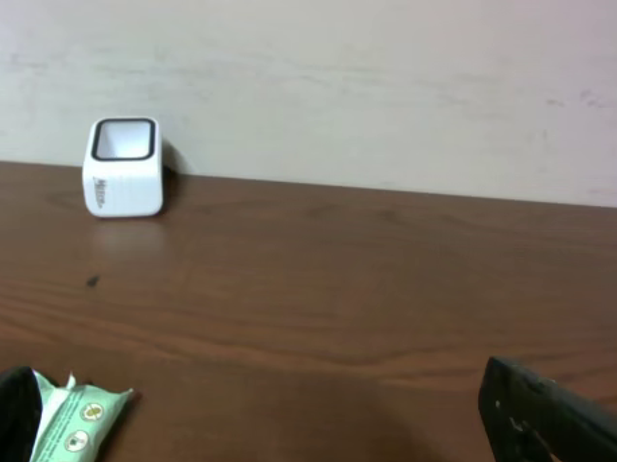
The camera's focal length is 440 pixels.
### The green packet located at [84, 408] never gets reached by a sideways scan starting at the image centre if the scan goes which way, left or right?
right

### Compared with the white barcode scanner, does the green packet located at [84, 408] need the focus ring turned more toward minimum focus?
yes

